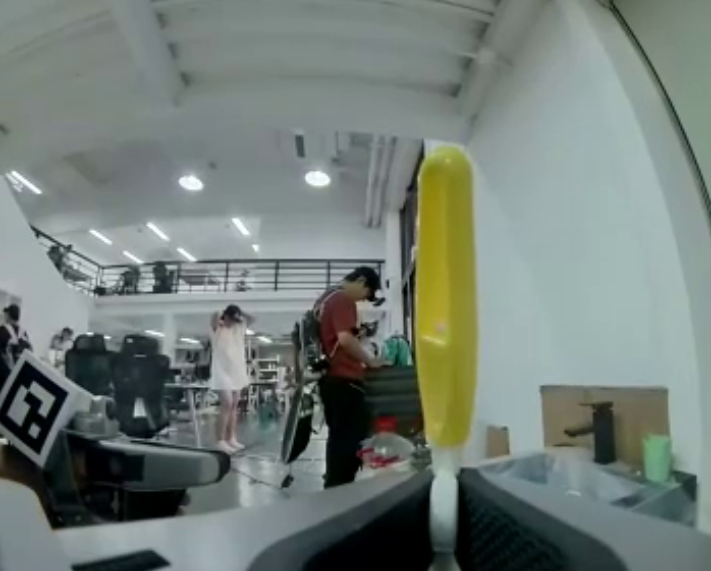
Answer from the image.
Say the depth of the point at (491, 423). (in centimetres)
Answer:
151.1 cm
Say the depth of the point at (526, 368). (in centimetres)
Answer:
117.5 cm
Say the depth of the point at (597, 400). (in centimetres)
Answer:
69.3 cm
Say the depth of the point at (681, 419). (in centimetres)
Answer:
39.6 cm
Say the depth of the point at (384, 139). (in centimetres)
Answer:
446.7 cm
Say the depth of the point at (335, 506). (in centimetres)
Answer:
7.5 cm
